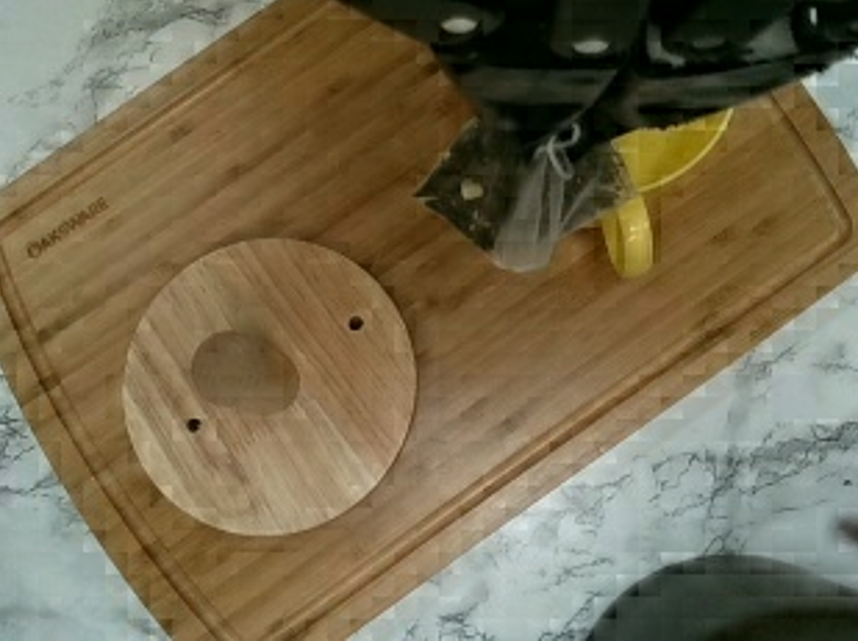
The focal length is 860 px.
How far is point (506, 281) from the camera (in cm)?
43.3
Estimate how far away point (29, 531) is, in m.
0.451
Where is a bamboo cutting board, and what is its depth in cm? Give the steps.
Position in the image: (212, 154)
Edge pixels: (248, 23), (565, 476)
Size in pixels = √((565 - 248)² + (476 - 23)²) = 553 px
Physical size ≈ 29.3 cm
Distance = focal length × physical size / size in pixels = 860 × 29.3 / 553 = 45.6 cm
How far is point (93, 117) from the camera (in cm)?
49.2
